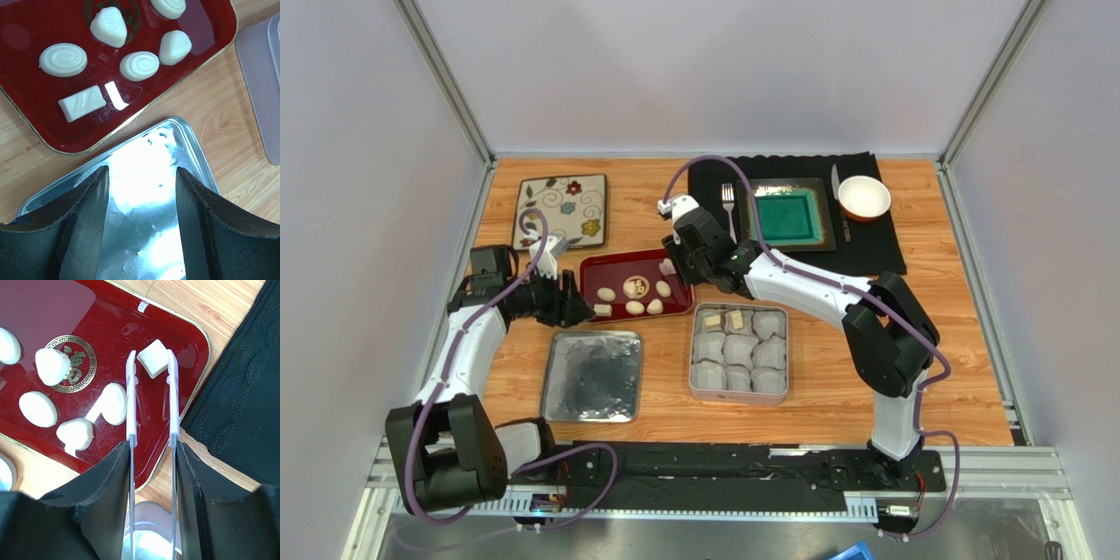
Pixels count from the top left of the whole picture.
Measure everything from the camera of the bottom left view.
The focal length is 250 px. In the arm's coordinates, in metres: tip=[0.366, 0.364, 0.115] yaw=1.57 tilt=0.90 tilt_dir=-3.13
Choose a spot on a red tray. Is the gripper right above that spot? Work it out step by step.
Red tray: at (23, 303)
Spot straight below the gripper: (153, 439)
Offset right in the image ≈ -0.123 m
Offset up in the image ≈ 0.130 m
Image right, in the arm's axes = (cos(yaw), sin(yaw)) = (cos(1.57), sin(1.57)) = (0.001, 1.000)
Image up, in the arm's axes = (-sin(yaw), cos(yaw)) = (-1.000, 0.001)
Move = offset right × image right + offset up × image up = -0.123 × (0.001, 1.000) + 0.130 × (-1.000, 0.001) = (-0.130, -0.123) m
Goal = tip + move = (0.366, 0.364) + (-0.130, -0.123) = (0.236, 0.241) m
Distance to move = √((-0.130)² + (-0.123)²) = 0.179 m
Lined up (within 0.02 m)? 0.179 ≥ 0.02, so no
